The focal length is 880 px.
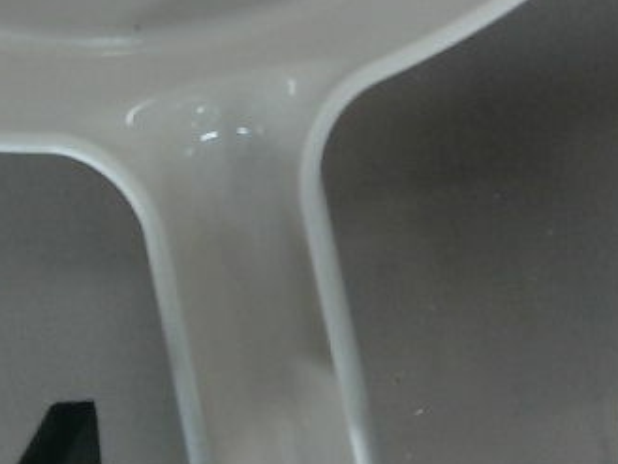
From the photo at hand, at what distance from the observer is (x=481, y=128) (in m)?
0.210

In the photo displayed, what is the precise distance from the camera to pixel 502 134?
8.31 inches

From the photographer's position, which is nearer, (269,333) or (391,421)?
(269,333)

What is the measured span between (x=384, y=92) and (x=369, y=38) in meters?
0.040

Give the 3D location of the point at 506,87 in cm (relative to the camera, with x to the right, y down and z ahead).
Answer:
(4.7, -3.4, 20.8)

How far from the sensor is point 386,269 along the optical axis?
8.63 inches

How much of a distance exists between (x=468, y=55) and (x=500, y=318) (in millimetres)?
67

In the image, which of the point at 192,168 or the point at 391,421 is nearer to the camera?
the point at 192,168

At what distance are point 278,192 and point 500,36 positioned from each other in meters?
0.074

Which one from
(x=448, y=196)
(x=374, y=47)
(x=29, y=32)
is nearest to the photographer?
(x=374, y=47)

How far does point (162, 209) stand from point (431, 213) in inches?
3.11

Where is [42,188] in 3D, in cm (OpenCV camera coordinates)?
(-6.4, -1.0, 20.9)

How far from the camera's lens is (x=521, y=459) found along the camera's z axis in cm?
23.6

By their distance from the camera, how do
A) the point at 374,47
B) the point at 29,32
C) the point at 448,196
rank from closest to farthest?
the point at 374,47 → the point at 29,32 → the point at 448,196

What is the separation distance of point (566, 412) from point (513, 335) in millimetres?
27

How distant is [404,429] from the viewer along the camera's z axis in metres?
0.232

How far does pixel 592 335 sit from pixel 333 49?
0.353ft

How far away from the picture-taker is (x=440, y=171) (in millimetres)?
213

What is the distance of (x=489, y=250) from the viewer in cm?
21.9

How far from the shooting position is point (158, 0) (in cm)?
19.5

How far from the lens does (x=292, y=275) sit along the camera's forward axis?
6.68 inches

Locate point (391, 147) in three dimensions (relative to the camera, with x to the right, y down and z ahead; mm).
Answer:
(20, -20, 210)

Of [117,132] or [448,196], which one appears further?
[448,196]
